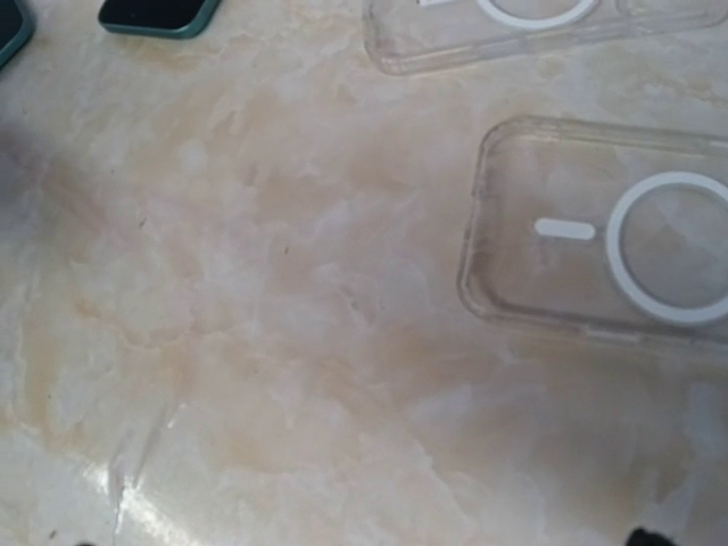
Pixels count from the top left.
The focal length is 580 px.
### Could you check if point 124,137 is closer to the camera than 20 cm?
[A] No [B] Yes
[A]

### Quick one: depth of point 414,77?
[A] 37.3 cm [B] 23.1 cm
[B]

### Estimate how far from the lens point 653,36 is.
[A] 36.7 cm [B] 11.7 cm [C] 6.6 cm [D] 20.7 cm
[D]

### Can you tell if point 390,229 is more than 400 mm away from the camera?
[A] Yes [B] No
[B]

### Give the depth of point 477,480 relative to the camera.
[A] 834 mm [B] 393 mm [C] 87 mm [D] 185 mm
[D]

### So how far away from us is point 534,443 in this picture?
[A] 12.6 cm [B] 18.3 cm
[B]

